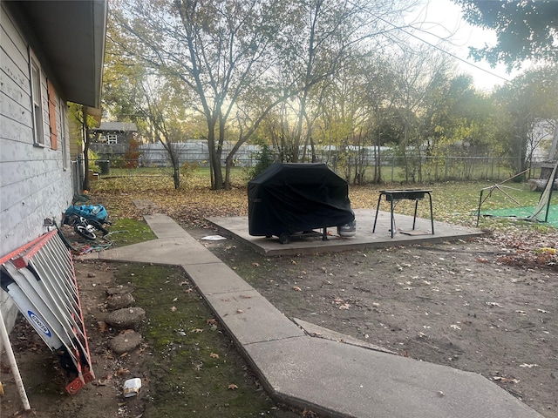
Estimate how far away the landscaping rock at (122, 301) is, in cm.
445.7
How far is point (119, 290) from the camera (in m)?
5.01
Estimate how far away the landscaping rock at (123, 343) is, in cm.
355.0
